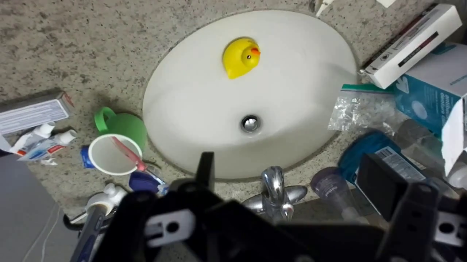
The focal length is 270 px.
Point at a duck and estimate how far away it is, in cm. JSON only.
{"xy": [237, 59], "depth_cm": 46.9}
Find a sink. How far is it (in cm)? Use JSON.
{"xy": [197, 105], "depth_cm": 51.1}
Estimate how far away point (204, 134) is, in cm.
55.3
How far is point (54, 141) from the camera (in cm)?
45.4
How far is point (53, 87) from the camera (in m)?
0.43
